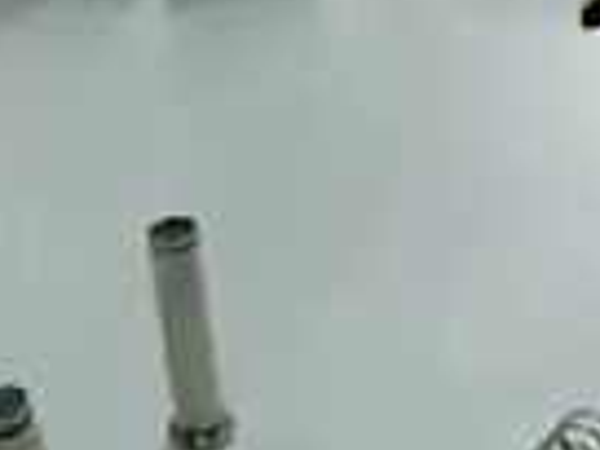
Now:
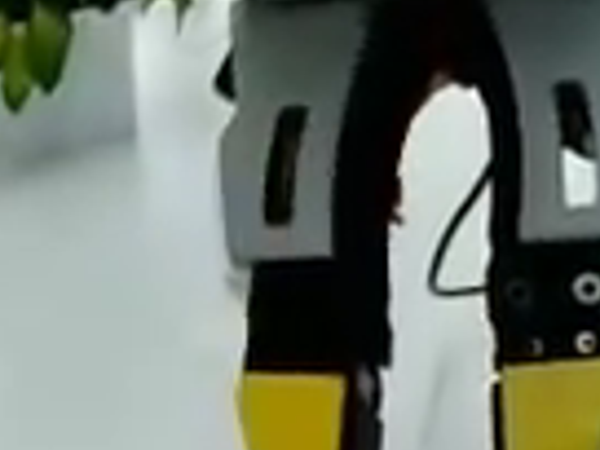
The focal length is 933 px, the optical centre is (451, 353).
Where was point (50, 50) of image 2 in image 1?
out of view
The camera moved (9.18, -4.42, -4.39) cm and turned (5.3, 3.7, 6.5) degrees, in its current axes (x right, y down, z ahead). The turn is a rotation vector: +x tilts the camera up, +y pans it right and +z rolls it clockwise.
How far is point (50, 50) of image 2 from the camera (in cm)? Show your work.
Same point in image 1: out of view, so can't triangulate
Depth ≈ 69.2 cm
